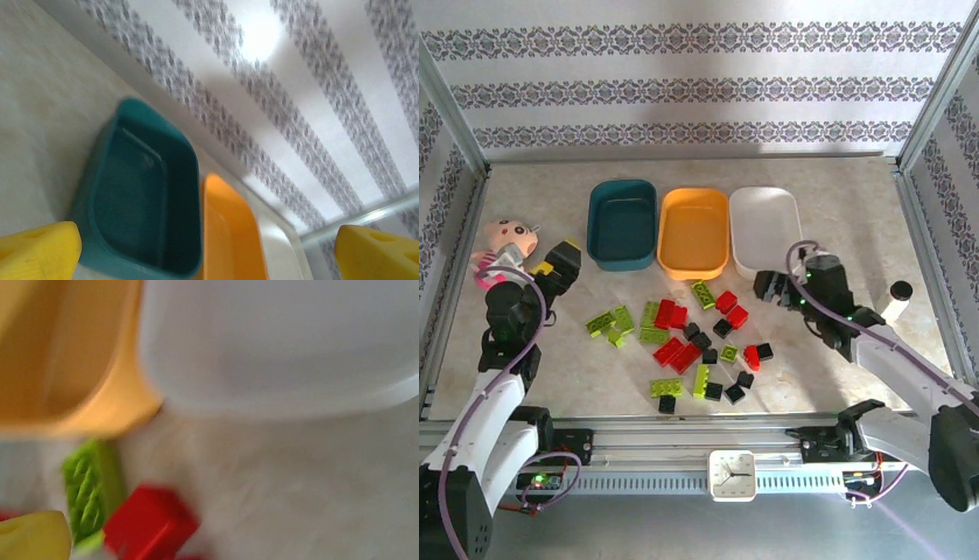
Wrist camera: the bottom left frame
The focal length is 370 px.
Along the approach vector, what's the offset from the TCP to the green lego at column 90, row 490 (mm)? 121 mm.
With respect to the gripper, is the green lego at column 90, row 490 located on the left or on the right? Left.
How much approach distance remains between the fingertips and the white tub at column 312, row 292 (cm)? 17.2 cm.
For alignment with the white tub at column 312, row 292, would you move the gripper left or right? Right.
